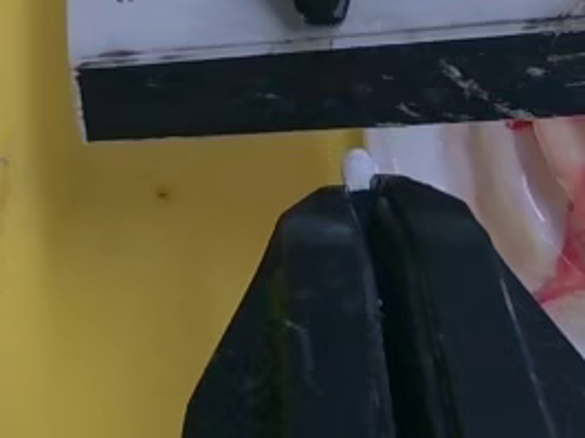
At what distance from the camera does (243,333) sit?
0.246 ft

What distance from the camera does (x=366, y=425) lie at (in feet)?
0.213

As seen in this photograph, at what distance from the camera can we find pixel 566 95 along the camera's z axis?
0.354 ft

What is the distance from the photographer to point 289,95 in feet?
0.375

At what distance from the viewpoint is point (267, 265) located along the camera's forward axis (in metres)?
0.081

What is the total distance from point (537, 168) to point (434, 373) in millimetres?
137

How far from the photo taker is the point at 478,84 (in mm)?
109

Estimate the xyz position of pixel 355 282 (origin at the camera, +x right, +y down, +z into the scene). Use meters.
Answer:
(0.005, 0.005, 0.076)

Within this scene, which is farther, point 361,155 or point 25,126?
point 25,126

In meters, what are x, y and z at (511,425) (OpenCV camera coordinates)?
(0.016, 0.015, 0.065)

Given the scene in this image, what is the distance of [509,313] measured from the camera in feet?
0.242

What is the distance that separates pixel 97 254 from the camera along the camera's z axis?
180mm

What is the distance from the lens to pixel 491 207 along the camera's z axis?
0.670 ft

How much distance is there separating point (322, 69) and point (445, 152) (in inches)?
4.08

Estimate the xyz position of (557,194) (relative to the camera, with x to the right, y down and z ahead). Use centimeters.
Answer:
(6.0, -0.6, 19.4)

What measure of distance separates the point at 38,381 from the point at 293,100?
0.086 meters

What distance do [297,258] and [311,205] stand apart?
0.012 m

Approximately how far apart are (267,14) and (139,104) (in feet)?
0.073
